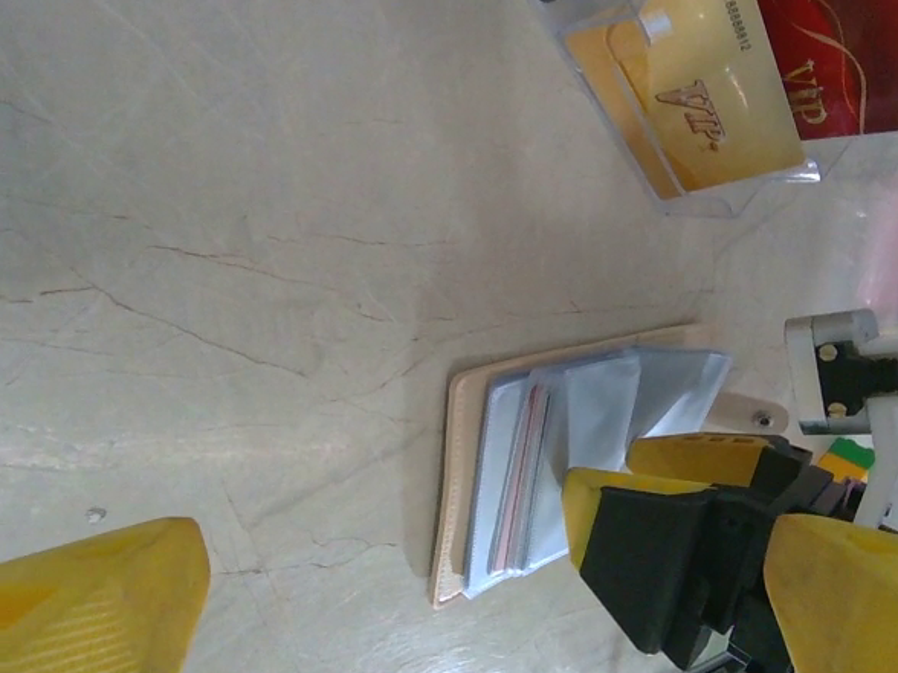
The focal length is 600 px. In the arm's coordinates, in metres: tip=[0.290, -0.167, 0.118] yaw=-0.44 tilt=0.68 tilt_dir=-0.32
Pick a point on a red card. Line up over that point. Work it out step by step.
Red card: pixel (840, 11)
Spot straight below the gripper: (254, 348)
Error right in the image ≈ 0.164 m
Error up in the image ≈ 0.086 m
Image right, in the arm's axes = (cos(yaw), sin(yaw)) = (cos(-0.44), sin(-0.44)) = (0.905, -0.426)
Image up, in the arm's axes = (-sin(yaw), cos(yaw)) = (0.426, 0.905)
Move = error right × image right + error up × image up = 0.164 × (0.905, -0.426) + 0.086 × (0.426, 0.905) = (0.185, 0.008) m
Goal = tip + move = (0.290, -0.167) + (0.185, 0.008) = (0.475, -0.159) m
Distance to move = √(0.185² + 0.008²) = 0.185 m
Already lined up (within 0.02 m)? 0.185 ≥ 0.02, so no
